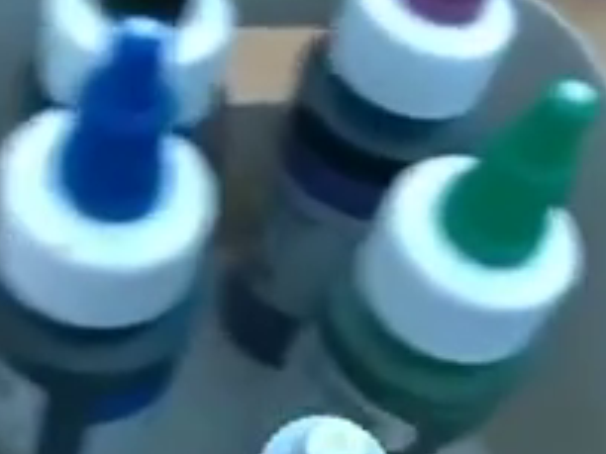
depth to the surface at column 435, row 396: 14 centimetres
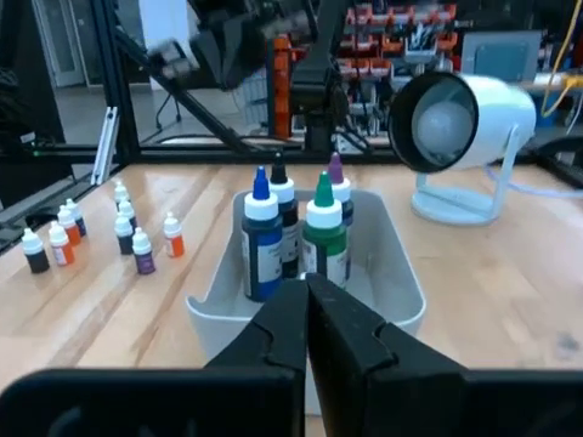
depth to the surface at column 341, row 240: 31 centimetres
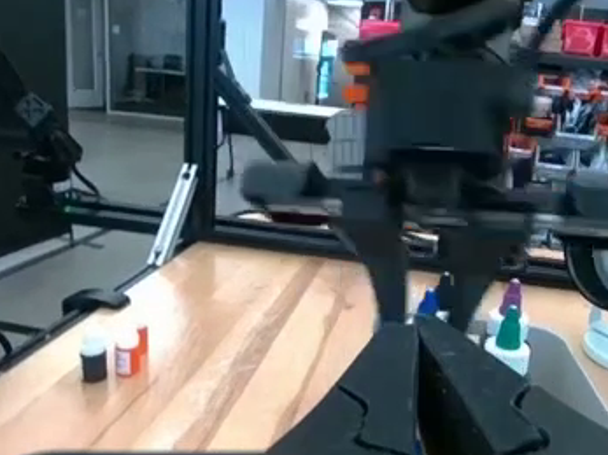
depth to the surface at column 233, row 322: 57 centimetres
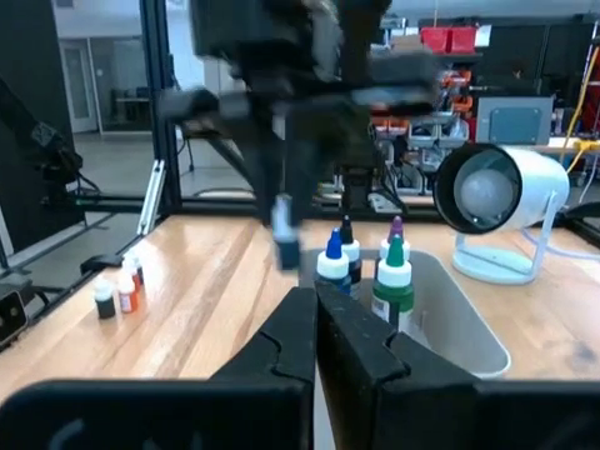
depth to the surface at column 580, row 375: 37 centimetres
